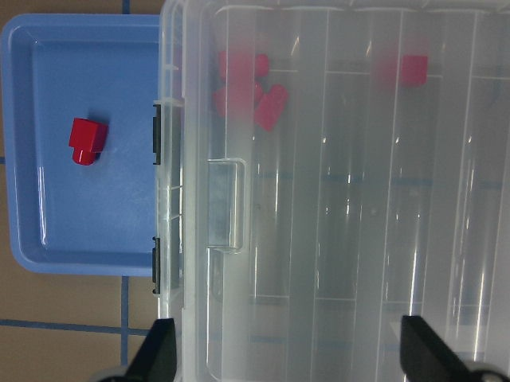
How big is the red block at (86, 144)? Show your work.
Real span ≈ 5.7 cm
Opposite edges: (82, 164), (91, 121)
Span in the image = √((91 − 82)² + (164 − 121)²) = 44 px
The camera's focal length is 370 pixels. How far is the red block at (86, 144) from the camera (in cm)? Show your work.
Distance = focal length × real span ÷ span in the image = 370 × 5.7 ÷ 44 = 47.9 cm
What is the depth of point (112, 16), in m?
0.447
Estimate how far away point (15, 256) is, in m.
0.489
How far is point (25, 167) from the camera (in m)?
0.486
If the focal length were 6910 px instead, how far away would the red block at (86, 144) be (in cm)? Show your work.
Distance = focal length × real span ÷ span in the image = 6910 × 5.7 ÷ 44 = 895.2 cm
